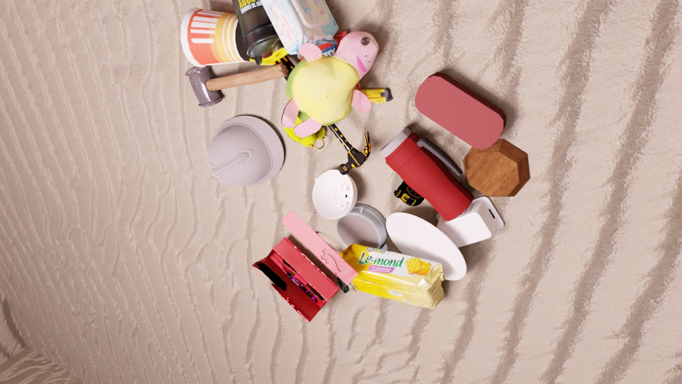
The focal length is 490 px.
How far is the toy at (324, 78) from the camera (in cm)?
92.9
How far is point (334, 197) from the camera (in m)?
1.113
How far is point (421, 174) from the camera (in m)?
0.943
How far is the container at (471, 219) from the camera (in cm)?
102.8
